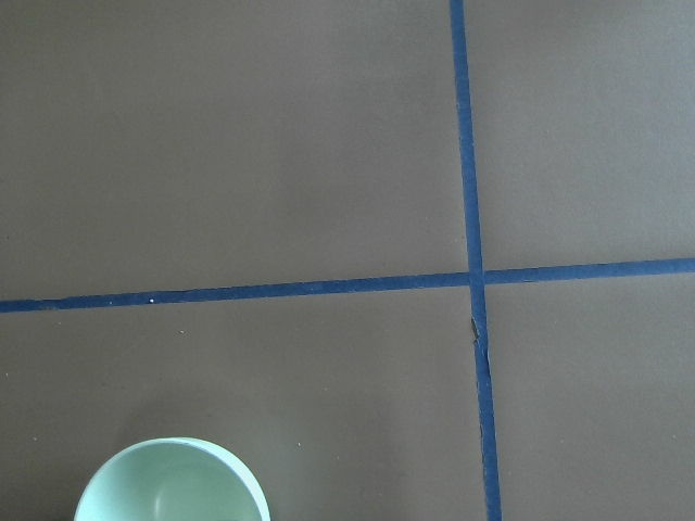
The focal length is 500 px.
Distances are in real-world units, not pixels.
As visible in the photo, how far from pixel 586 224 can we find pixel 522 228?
0.147 ft

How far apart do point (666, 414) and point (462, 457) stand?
0.143 m

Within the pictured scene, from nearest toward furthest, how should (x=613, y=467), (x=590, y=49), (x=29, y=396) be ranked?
1. (x=613, y=467)
2. (x=590, y=49)
3. (x=29, y=396)

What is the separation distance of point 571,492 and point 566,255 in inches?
6.53

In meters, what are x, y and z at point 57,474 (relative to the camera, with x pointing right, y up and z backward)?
(-0.231, -0.171, -0.396)

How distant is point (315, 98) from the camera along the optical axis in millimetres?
393

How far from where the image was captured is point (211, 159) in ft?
1.312

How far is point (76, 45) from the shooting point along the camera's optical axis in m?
0.422

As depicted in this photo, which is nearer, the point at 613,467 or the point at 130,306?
the point at 613,467

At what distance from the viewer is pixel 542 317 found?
361 mm

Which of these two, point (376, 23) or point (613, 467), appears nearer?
point (613, 467)

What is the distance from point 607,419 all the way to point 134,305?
1.189ft

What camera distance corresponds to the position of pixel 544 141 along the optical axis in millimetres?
369

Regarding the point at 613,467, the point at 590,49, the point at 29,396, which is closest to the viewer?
the point at 613,467

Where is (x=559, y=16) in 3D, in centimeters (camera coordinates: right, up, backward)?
(15.8, 18.1, -37.5)

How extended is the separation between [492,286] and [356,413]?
0.449 feet

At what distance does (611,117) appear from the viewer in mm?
365

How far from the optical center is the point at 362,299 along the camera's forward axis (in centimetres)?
37.7

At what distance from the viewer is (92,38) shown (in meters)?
0.420

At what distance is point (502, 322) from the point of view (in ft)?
1.193

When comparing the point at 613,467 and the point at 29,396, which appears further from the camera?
the point at 29,396

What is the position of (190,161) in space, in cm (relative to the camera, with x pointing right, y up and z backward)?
(-12.7, 7.8, -40.2)

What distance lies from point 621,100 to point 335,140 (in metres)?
0.212
